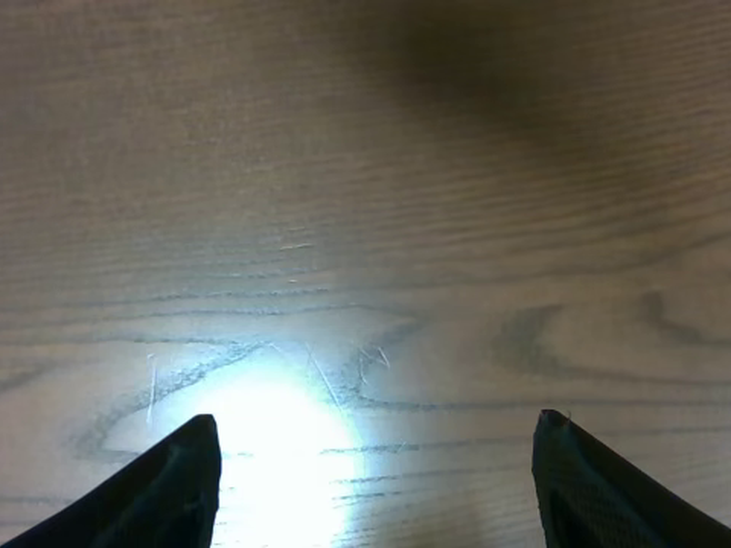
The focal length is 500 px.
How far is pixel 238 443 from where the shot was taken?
0.873ft

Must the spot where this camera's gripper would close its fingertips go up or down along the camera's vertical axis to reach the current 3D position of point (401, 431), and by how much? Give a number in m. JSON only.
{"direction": "down", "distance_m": 0.052}

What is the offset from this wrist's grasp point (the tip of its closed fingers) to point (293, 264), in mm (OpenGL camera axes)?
(-38, 40, -159)

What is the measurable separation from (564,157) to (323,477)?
21.4 cm

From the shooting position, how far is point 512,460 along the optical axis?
276 mm

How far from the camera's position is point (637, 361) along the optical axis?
0.271 metres

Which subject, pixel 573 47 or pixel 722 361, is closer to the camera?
pixel 573 47

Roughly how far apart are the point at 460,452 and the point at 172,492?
0.735 feet

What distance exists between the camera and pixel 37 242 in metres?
0.246

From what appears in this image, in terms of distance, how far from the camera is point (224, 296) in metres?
0.255

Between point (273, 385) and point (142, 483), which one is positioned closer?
point (142, 483)

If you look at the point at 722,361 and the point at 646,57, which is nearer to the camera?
the point at 646,57

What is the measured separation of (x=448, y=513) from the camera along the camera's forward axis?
27.8 centimetres

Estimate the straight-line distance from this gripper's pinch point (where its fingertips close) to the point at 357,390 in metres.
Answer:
0.173

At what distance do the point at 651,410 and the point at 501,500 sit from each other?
0.324 ft

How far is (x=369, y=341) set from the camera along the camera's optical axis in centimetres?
26.2

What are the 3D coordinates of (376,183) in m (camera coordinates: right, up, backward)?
(0.006, 0.046, -0.251)

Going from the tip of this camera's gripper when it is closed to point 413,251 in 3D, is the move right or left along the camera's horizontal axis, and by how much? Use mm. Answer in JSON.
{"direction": "right", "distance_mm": 24}

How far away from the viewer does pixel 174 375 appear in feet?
0.851

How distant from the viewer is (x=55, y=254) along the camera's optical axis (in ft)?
0.812

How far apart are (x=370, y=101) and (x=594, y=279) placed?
15.1 cm

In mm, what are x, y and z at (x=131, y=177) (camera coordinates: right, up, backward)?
(-115, 48, -244)

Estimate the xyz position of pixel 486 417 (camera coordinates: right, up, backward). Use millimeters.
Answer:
(67, -79, -271)

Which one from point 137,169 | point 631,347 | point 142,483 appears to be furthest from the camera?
point 631,347

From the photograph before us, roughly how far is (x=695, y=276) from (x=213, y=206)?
26.0cm

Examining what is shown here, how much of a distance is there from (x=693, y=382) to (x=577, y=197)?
12.7 cm

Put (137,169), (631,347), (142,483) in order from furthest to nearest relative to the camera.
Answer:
(631,347)
(137,169)
(142,483)
